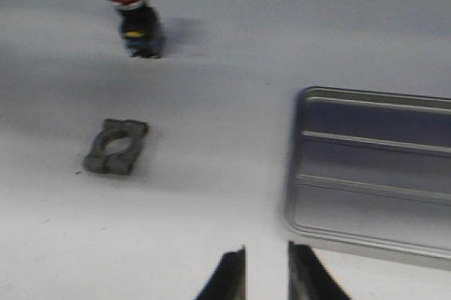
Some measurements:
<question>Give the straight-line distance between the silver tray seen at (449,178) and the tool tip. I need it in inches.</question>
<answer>11.7 in</answer>
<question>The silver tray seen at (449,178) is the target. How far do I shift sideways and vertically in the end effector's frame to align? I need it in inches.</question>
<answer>5.8 in to the right, 3.0 in down</answer>
